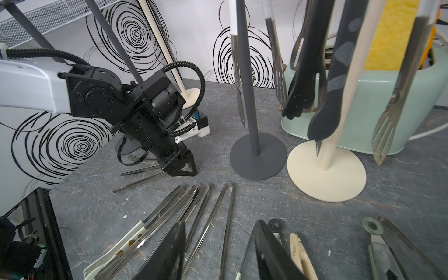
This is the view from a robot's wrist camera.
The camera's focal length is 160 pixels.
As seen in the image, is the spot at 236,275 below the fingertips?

Yes.

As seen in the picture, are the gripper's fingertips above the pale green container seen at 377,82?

No.

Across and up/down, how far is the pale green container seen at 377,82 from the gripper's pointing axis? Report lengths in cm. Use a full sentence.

Aligning the claw with the pale green container seen at 377,82 in the gripper's own frame takes 23.6 centimeters right and 5.5 centimeters up.

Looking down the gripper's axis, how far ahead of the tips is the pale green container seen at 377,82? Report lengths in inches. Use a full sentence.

The fingertips would come level with the pale green container seen at 377,82 after a forward move of 7.3 inches.

